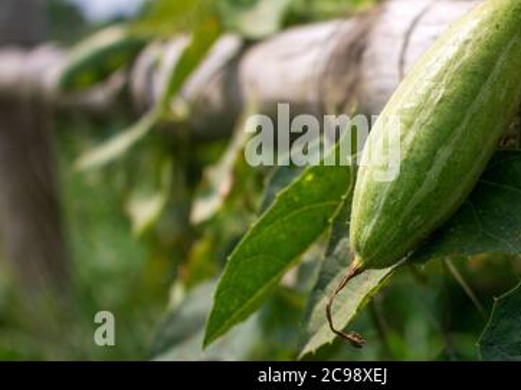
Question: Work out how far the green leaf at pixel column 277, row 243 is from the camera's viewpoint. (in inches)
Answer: Depth: 17.0 in.

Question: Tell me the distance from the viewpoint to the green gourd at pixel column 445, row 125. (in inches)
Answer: 14.0 in or so.

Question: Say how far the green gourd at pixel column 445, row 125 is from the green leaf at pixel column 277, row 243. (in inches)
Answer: It comes to 3.8 in.

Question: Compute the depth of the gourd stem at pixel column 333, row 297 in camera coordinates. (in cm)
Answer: Looks like 36.4 cm.

